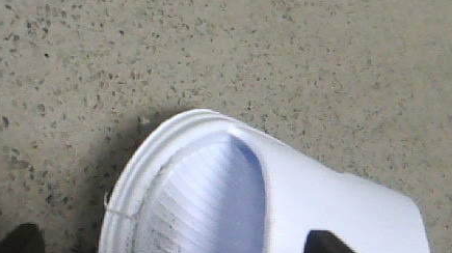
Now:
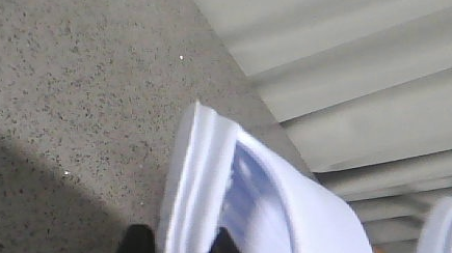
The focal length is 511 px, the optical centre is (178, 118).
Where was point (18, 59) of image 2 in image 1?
[324, 107]
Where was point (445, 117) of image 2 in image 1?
out of view
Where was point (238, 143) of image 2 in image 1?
moved
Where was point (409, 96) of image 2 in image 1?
out of view
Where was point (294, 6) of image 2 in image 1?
out of view
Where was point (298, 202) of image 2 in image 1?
moved
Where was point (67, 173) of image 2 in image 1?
hidden
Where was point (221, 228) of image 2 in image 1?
moved
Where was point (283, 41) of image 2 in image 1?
out of view
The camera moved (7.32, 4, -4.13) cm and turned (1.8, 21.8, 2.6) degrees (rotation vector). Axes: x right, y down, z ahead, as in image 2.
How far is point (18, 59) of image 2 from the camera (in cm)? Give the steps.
Match in image 1: (324, 107)
Lens distortion: small
Without the rotation = (324, 107) rotated by (-1.8, -21.8, -2.6) degrees = (125, 121)
Shift in x = 125 - 18 = 107 px
Pixels from centre = 125 - 178 = -53 px
Depth = (focal length · move right - pixels from centre · move ahead) / shift = (511 · 7.32 - (-53) · (-4.13)) / 107 = (3740.52 - 218.89) / 107 = 3521.63 / 107 = 32.9 cm
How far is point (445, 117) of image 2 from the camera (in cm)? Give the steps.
Match in image 1: out of view, so can't triangulate
Depth ≈ 79.2 cm
